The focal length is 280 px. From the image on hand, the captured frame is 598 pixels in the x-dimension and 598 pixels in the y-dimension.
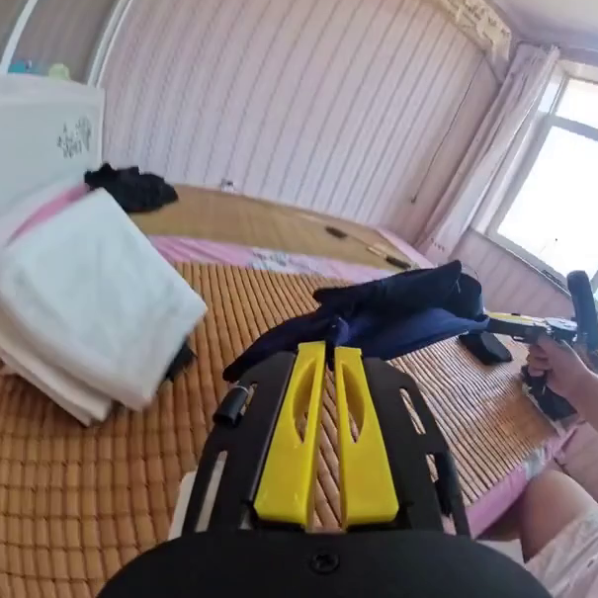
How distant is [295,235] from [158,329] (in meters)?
1.242

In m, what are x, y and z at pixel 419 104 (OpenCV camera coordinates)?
(0.975, -1.757, 2.003)

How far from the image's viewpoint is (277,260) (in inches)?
48.21

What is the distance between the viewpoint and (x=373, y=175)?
2.359 metres

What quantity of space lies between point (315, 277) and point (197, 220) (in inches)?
27.23

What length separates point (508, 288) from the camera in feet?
6.820

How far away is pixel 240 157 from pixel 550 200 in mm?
2842

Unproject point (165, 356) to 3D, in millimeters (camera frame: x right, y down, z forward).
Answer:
(-231, 90, 445)

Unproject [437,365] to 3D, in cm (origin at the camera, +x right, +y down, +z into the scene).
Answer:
(48.2, 22.2, 87.2)

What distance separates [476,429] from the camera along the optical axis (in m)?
0.634

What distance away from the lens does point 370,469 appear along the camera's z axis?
63 mm

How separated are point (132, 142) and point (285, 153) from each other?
1125 mm

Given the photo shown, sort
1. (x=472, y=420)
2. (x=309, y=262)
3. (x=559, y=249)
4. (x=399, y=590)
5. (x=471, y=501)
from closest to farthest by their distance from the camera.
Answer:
(x=399, y=590) → (x=471, y=501) → (x=472, y=420) → (x=309, y=262) → (x=559, y=249)

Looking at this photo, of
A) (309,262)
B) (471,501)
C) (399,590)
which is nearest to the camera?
(399,590)

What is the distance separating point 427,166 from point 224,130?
1.855m

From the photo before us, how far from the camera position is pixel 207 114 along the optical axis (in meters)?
1.714

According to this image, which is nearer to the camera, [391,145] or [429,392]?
[429,392]

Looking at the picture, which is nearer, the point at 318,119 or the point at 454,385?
the point at 454,385

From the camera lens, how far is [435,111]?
2.060m

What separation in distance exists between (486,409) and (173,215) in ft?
5.301

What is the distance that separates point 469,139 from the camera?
2281 millimetres

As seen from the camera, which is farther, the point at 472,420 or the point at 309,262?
the point at 309,262

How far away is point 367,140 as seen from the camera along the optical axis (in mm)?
2144
